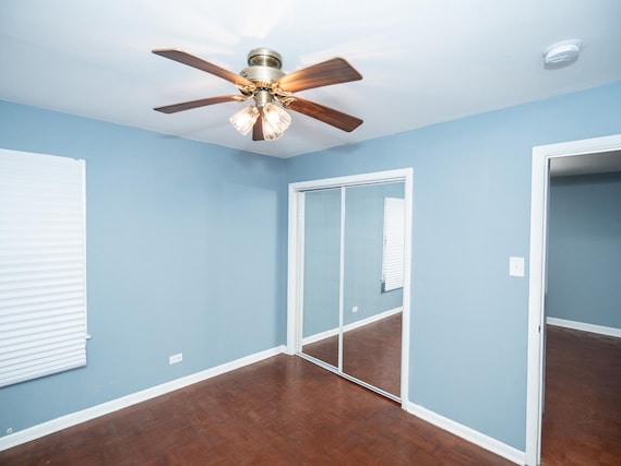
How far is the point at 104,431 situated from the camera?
7.90 feet

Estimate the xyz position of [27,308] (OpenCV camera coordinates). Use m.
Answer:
(-2.08, 0.55, 2.25)

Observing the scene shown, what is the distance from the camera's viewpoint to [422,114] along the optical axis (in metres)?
2.34

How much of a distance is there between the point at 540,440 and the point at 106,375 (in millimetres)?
3396

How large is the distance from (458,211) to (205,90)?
2.05 m

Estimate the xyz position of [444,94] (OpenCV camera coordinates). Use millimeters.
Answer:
(883, -909, 1985)

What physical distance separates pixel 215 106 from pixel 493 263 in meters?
2.34

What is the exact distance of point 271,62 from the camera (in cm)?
148

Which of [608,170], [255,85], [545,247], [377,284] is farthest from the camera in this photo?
[608,170]

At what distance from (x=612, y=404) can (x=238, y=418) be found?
133 inches

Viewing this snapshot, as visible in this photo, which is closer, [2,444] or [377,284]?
[2,444]

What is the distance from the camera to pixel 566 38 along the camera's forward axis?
1.38m

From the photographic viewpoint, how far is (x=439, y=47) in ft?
4.81

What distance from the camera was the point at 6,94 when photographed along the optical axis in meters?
2.08

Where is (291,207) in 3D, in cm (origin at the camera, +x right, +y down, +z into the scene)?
(-23, -32, 384)

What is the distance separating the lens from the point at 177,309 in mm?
3029

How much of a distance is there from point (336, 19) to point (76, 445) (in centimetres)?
322

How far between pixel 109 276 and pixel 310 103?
231 cm

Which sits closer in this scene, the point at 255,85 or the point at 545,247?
the point at 255,85

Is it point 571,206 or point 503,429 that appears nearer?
point 503,429

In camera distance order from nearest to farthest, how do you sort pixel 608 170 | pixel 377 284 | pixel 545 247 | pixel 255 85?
1. pixel 255 85
2. pixel 545 247
3. pixel 377 284
4. pixel 608 170

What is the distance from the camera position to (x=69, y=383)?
2447 millimetres

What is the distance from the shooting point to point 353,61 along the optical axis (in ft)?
5.24
